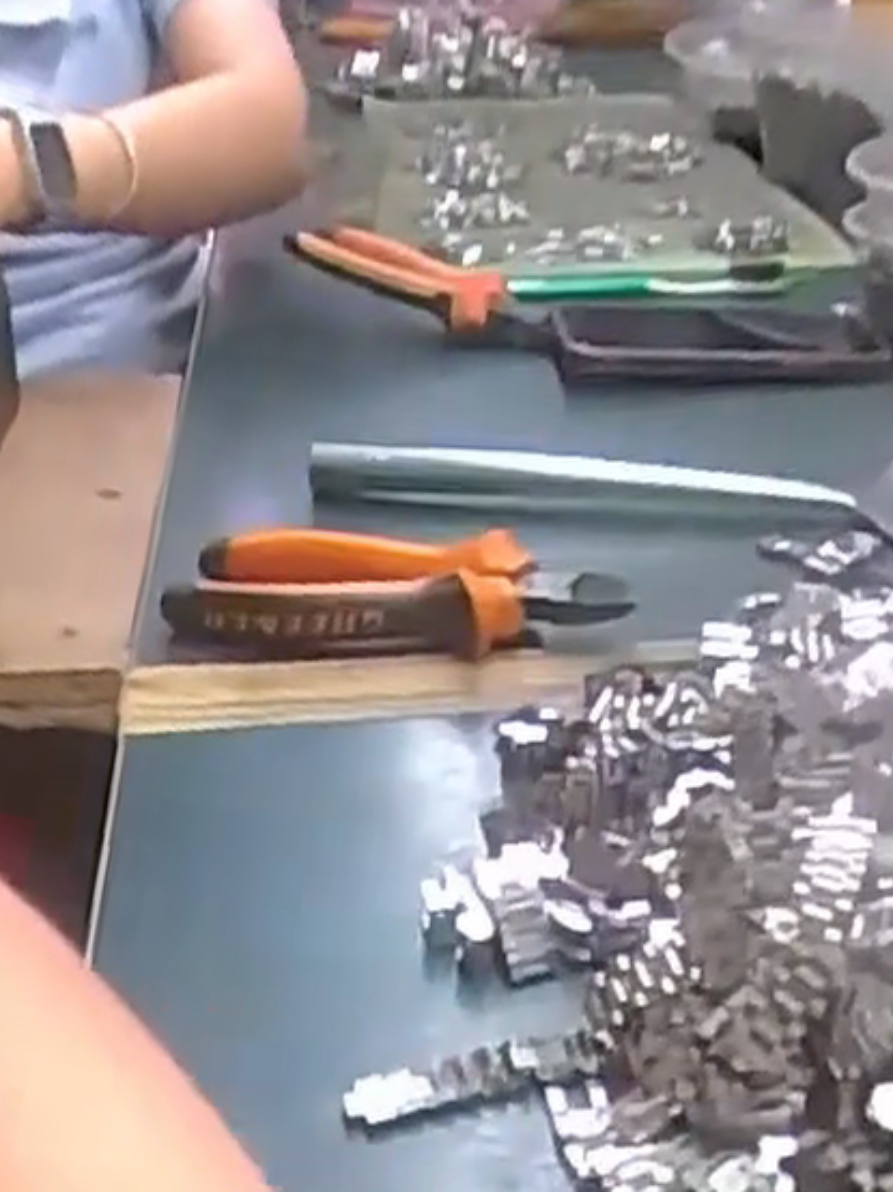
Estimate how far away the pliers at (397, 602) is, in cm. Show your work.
Edge pixels: (160, 596), (635, 602)
True size across the line of sight ≈ 15.8 cm
Size in the image = √((635 − 160)² + (602 − 596)²) = 475 px
Focal length ≈ 1610 px
Depth = focal length × true size ÷ size in the image = 1610 × 15.8 ÷ 475 = 53.6 cm
